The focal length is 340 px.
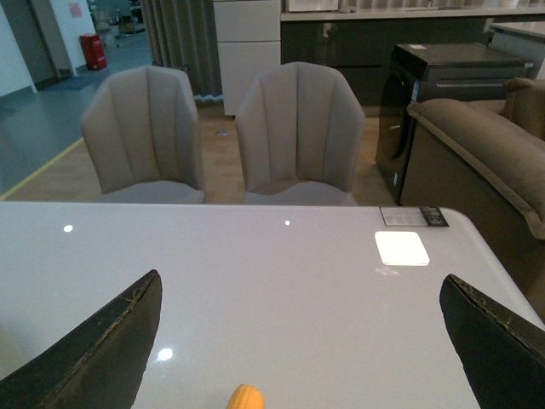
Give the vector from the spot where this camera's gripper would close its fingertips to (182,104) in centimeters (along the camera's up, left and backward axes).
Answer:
(37.8, 31.6, -105.5)

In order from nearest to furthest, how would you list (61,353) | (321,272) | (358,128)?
(61,353) → (321,272) → (358,128)

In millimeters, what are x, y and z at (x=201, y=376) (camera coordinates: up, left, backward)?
(-226, 96, -454)

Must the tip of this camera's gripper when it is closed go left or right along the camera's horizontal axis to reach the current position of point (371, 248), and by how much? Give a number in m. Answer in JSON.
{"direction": "right", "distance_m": 0.192}

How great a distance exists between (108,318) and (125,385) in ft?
0.058

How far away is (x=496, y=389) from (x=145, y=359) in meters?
0.087

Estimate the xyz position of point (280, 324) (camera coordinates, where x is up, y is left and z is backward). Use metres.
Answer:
(-0.181, -0.012, -0.529)

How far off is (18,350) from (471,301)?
60.6 centimetres

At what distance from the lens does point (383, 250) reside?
2.228 feet

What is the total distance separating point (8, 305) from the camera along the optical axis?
1.847 feet

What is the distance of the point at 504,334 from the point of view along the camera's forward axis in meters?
0.076

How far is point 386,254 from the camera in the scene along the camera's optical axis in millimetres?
669

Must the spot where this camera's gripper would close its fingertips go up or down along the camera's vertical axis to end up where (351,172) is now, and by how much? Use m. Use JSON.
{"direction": "up", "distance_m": 0.148}

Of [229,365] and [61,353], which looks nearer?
[61,353]

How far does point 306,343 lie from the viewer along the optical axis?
49.7cm

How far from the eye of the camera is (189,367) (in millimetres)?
465

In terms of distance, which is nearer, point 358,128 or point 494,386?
point 494,386

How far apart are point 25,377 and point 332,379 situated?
45.4 cm

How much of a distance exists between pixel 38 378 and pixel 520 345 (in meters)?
0.096

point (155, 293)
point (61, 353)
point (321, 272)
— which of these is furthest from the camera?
point (321, 272)

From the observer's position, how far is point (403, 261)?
25.67 inches

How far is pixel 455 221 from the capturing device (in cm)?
76.4

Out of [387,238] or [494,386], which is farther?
[387,238]

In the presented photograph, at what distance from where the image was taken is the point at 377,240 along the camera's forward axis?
2.316 ft

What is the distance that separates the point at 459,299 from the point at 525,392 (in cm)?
2.5

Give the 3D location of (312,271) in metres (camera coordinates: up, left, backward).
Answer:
(-0.117, -0.075, -0.632)

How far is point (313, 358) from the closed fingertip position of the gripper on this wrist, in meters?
0.425
